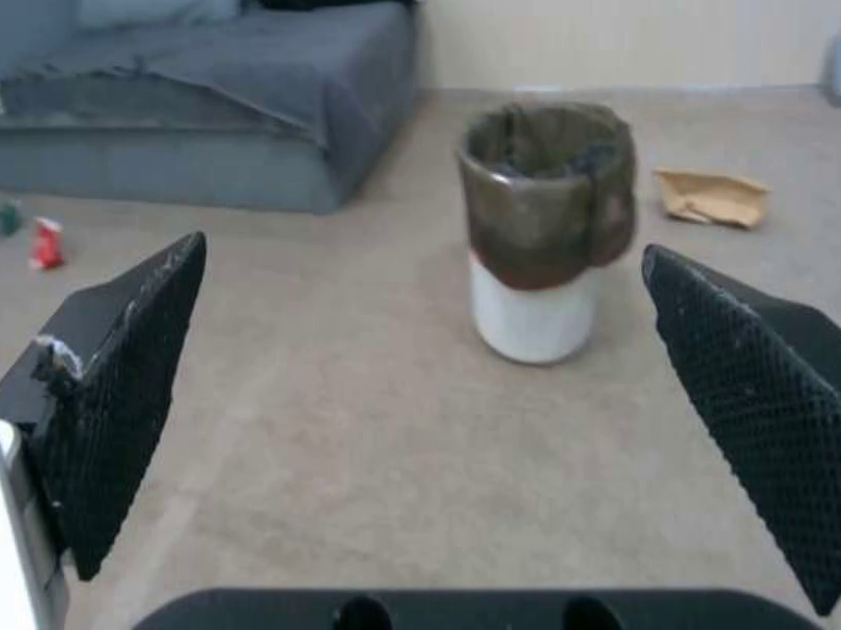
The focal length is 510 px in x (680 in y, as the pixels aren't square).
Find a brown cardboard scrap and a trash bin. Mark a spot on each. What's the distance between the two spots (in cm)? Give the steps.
Brown cardboard scrap: at (700, 198), depth ≈ 102.7 cm
Trash bin: at (571, 201), depth ≈ 67.2 cm
Gap across the image ≈ 41.0 cm
Depth gap = 102.7 − 67.2 = 35.5 cm
Total distance = √(gap across the image² + depth gap²) = √(41.0² + 35.5²) = 54.2 cm
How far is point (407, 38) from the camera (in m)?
1.537
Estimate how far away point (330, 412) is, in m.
0.797
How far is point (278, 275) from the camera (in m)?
1.104
